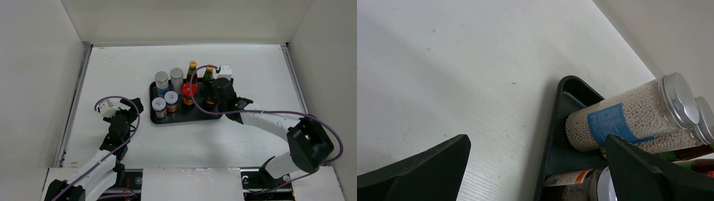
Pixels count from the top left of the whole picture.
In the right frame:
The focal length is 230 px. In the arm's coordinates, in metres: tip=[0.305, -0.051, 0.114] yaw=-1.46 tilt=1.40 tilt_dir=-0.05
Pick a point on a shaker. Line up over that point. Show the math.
Shaker: pixel (626, 124)
Going straight down, the gripper lands at: (465, 167)
Offset right in the picture ≈ 0.135 m
Offset up in the picture ≈ 0.052 m
Picture right, in the arm's axes = (cos(yaw), sin(yaw)) = (cos(-1.46), sin(-1.46)) = (0.111, -0.994)
Picture up, in the arm's axes = (-sin(yaw), cos(yaw)) = (0.994, 0.111)
Move = offset right × picture right + offset up × picture up = 0.135 × (0.111, -0.994) + 0.052 × (0.994, 0.111) = (0.067, -0.128) m
Target = tip + move = (0.305, -0.051) + (0.067, -0.128) = (0.372, -0.179) m
Distance to move = √(0.067² + (-0.128)²) = 0.144 m
Lined up to begin with (within 0.02 m)? 0.144 ≥ 0.02, so no
